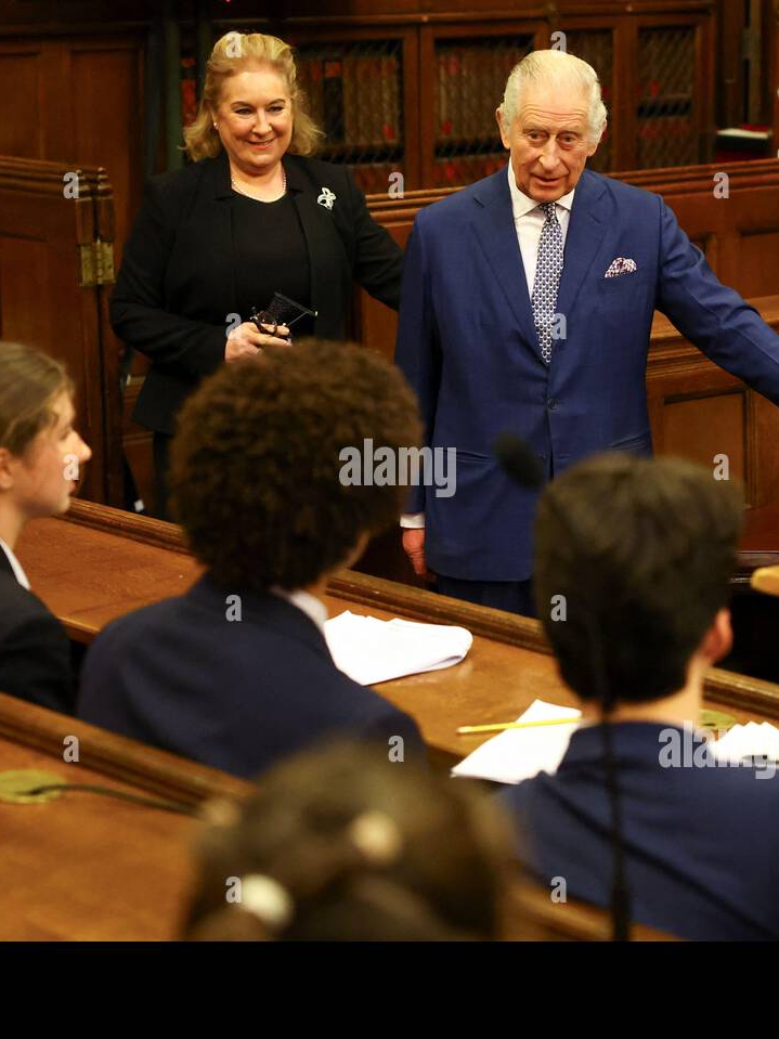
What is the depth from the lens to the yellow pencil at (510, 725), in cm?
244.7
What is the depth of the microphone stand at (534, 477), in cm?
150.2
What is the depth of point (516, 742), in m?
2.332
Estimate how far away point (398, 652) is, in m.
2.758
